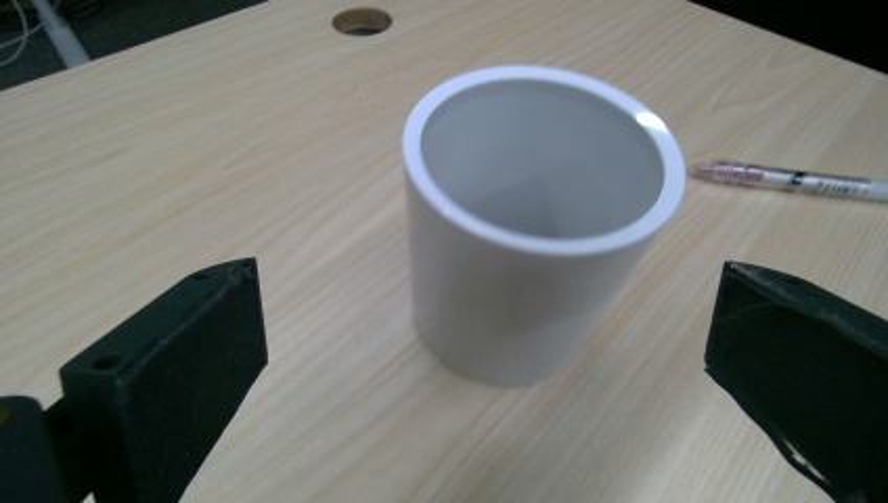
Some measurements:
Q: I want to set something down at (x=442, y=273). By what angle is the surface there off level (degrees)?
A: About 89 degrees
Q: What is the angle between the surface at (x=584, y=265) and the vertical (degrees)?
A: About 2 degrees
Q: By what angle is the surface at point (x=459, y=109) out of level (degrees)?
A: About 86 degrees
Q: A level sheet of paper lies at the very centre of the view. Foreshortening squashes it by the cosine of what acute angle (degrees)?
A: About 37 degrees
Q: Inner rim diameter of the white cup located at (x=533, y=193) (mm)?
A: About 79mm
